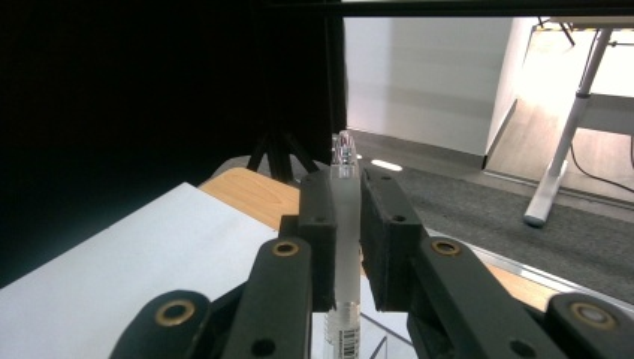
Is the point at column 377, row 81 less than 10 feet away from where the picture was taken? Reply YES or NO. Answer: YES
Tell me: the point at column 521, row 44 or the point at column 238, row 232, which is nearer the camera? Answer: point at column 238, row 232
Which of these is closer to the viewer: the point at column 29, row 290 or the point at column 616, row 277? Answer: point at column 29, row 290
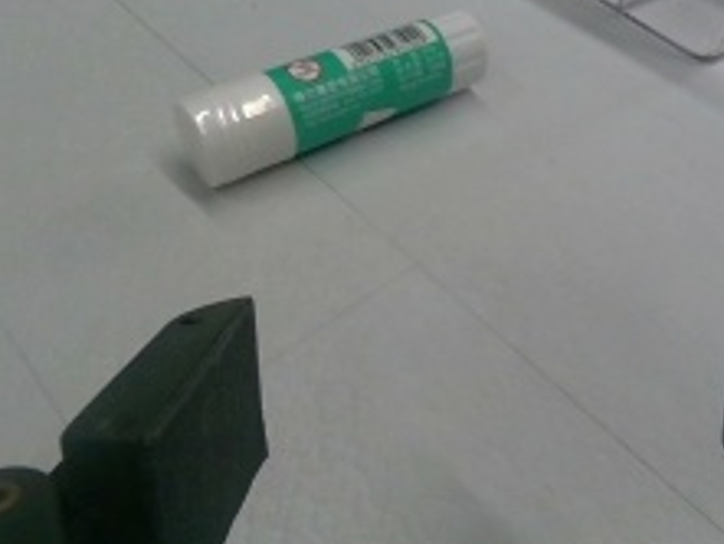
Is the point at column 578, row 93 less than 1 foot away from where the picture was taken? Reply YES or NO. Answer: YES
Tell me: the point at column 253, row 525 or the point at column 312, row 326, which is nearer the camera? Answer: point at column 253, row 525
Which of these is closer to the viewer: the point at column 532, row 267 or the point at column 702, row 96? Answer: point at column 532, row 267
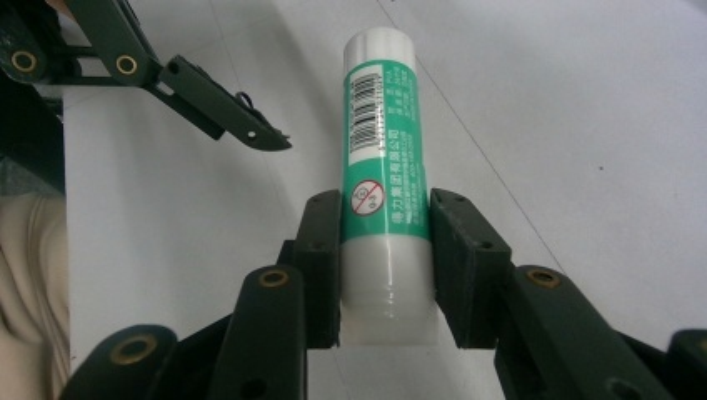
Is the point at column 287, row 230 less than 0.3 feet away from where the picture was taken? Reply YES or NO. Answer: NO
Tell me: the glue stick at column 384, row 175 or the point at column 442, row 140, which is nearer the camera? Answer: glue stick at column 384, row 175
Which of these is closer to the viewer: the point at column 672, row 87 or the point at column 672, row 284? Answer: point at column 672, row 284
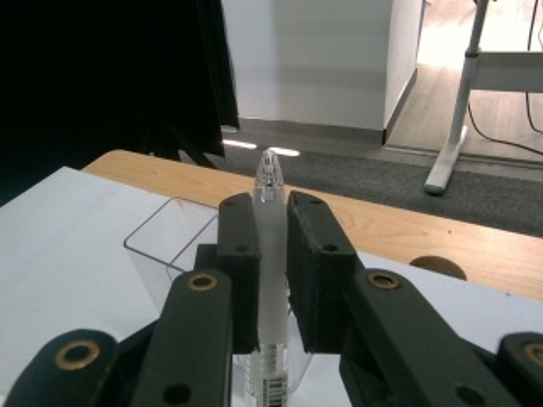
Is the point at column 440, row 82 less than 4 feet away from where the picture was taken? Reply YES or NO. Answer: NO
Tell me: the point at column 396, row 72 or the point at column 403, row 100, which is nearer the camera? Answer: point at column 396, row 72
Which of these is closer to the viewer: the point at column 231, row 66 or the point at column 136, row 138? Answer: point at column 136, row 138
